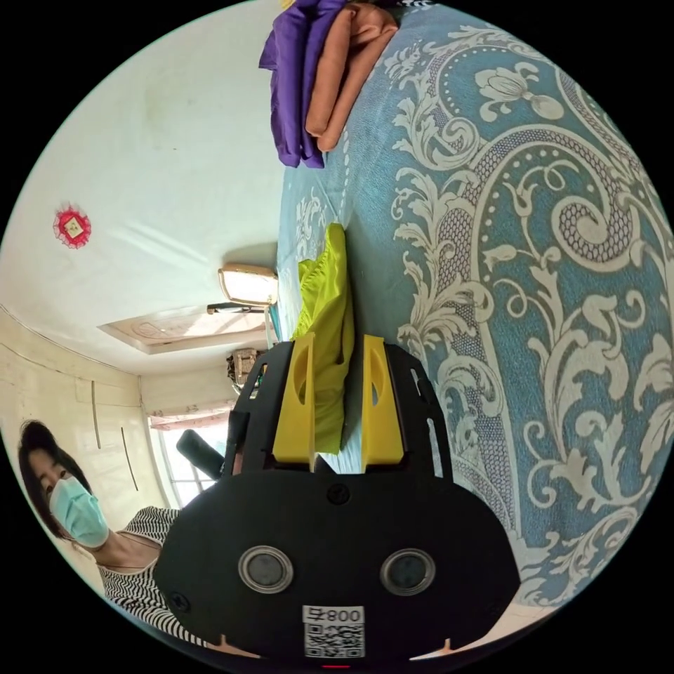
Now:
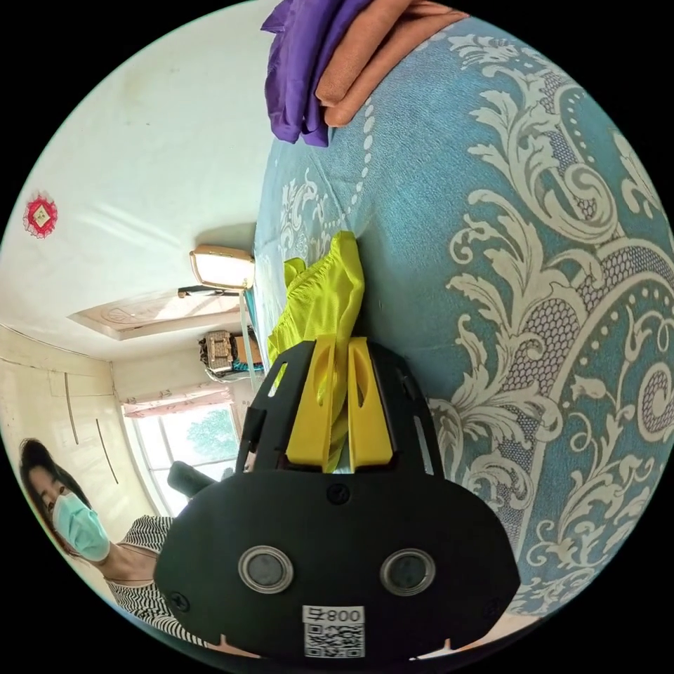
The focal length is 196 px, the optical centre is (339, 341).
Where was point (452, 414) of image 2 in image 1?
[413, 333]
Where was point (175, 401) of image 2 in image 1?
[201, 416]
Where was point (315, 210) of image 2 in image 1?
[320, 219]
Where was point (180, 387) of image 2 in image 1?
[206, 402]
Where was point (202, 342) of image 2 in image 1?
[230, 359]
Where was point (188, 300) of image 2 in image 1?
[216, 317]
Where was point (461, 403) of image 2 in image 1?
[416, 320]
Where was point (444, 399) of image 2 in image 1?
[406, 323]
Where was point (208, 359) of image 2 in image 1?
[235, 375]
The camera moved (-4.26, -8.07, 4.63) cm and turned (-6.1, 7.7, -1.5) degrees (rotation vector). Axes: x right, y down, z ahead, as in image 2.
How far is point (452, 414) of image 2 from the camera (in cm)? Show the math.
Same point in image 1: (413, 333)
Lens distortion: too large to triangulate
Estimated depth ≈ 13.2 cm
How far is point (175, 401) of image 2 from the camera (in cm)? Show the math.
Same point in image 1: (201, 416)
Lens distortion: too large to triangulate
Estimated depth ≈ 295.2 cm
